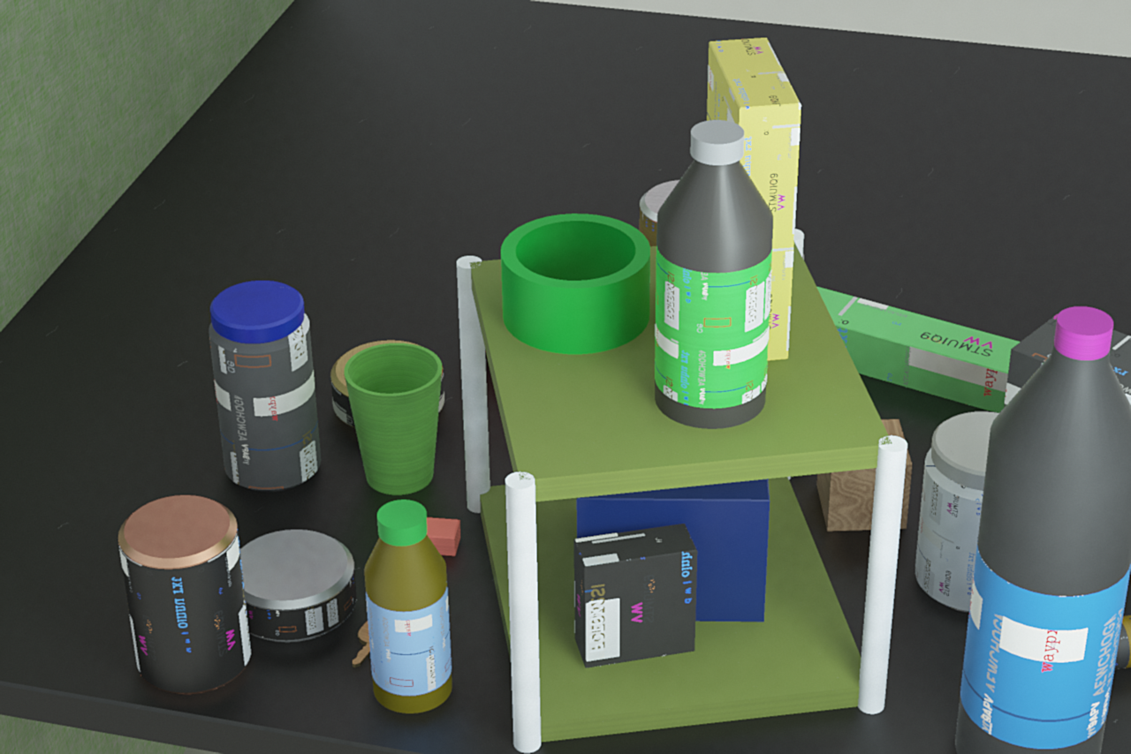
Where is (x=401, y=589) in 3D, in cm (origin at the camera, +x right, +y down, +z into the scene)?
(-10.0, 13.0, 136.4)

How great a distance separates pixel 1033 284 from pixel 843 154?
0.270 metres

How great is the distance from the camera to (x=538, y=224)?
1435mm

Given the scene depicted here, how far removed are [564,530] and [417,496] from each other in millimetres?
124

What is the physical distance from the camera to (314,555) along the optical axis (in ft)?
4.913

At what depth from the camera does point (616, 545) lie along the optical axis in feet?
4.590

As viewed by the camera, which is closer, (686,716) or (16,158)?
(686,716)

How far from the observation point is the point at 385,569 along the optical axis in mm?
1365

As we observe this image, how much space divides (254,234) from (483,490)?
459 millimetres

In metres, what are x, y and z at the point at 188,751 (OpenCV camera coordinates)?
(-0.393, 0.391, 2.329)

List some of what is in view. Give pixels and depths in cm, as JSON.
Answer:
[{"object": "jar", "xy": [264, 386], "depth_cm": 156.2}, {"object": "bottle", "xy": [713, 287], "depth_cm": 127.0}]

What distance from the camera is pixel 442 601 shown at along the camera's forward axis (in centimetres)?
138.5

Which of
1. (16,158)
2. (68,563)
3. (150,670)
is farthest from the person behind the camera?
(16,158)

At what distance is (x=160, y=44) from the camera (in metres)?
2.040

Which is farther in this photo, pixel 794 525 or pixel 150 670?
pixel 794 525

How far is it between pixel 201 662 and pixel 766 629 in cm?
36.5

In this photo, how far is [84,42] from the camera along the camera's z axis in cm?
188.8

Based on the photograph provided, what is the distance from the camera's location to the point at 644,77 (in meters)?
2.192
